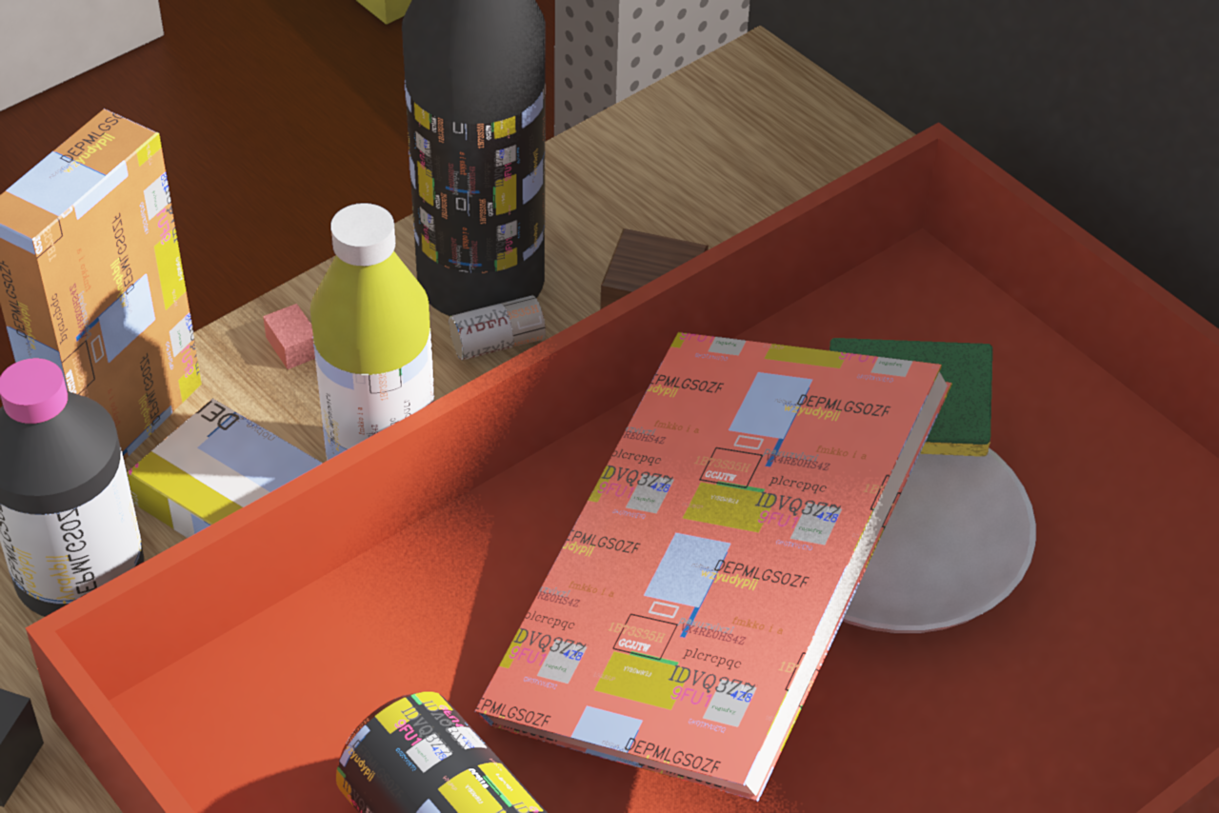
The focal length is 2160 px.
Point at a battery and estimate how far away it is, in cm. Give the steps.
Position in the image: (497, 327)
Opposite edges: (453, 339), (542, 316)
Size in the image = sqrt((542 - 453)**2 + (339 - 316)**2) = 92 px
True size ~ 5.3 cm
Distance = focal length * true size / size in the image = 2160 * 5.3 / 92 = 124.4 cm
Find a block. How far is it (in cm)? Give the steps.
Position in the image: (290, 335)
Opposite edges: (280, 309), (301, 364)
Size in the image = sqrt((301 - 280)**2 + (364 - 309)**2) = 59 px
True size ~ 3.4 cm
Distance = focal length * true size / size in the image = 2160 * 3.4 / 59 = 124.5 cm
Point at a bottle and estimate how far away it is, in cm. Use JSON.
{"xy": [61, 490], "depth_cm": 103.6}
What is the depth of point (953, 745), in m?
1.07
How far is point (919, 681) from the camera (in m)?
1.09
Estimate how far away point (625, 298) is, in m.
1.17
